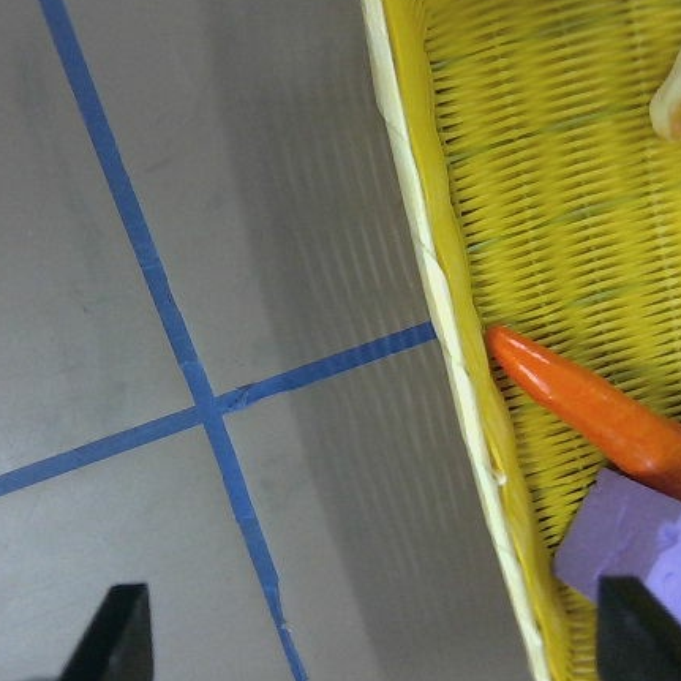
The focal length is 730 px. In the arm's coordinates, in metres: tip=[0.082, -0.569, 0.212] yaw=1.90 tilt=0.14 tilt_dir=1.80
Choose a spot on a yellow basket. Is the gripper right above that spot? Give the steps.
Yellow basket: pixel (656, 259)
Where the gripper would land: (282, 400)
Offset right in the picture ≈ 0.194 m
Offset up in the picture ≈ 0.065 m
Picture right, in the arm's axes = (cos(yaw), sin(yaw)) = (cos(1.90), sin(1.90)) = (-0.323, 0.946)
Picture up, in the arm's axes = (-sin(yaw), cos(yaw)) = (-0.946, -0.323)
Move = offset right * picture right + offset up * picture up = 0.194 * (-0.323, 0.946) + 0.065 * (-0.946, -0.323) = (-0.124, 0.163) m
Goal = tip + move = (0.082, -0.569) + (-0.124, 0.163) = (-0.042, -0.406) m
Distance to move = sqrt((-0.124)^2 + 0.163^2) = 0.205 m
Lined up (within 0.02 m)? 0.205 >= 0.02, so no
